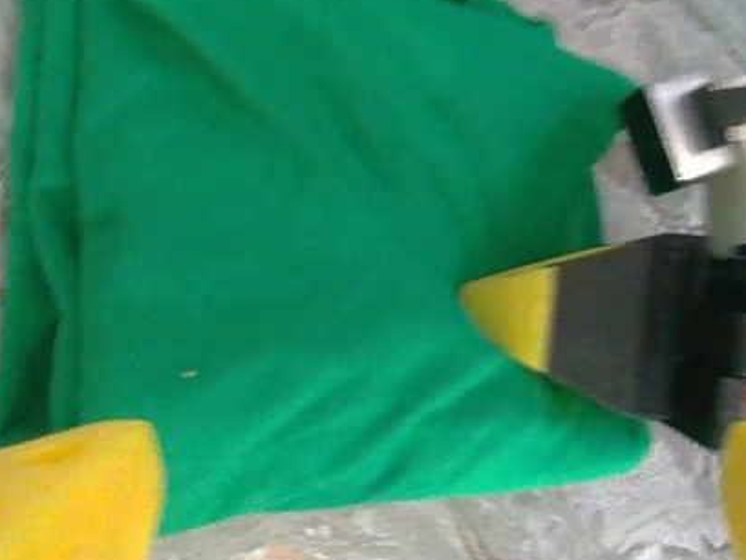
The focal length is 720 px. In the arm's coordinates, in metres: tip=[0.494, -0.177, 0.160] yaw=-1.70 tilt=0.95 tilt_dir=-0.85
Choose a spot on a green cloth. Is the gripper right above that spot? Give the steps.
Green cloth: at (277, 141)
Spot straight below the gripper: (142, 411)
Error right in the picture ~ 0.035 m
Error up in the picture ~ 0.074 m
Picture right, in the arm's axes = (cos(yaw), sin(yaw)) = (cos(-1.70), sin(-1.70)) = (-0.129, -0.992)
Picture up, in the arm's axes = (-sin(yaw), cos(yaw)) = (0.992, -0.129)
Move = error right * picture right + error up * picture up = 0.035 * (-0.129, -0.992) + 0.074 * (0.992, -0.129) = (0.069, -0.044) m
Target = tip + move = (0.494, -0.177) + (0.069, -0.044) = (0.563, -0.221) m
Length of the move = sqrt(0.069**2 + (-0.044)**2) = 0.082 m
Lined up (within 0.02 m)? 0.082 >= 0.02, so no
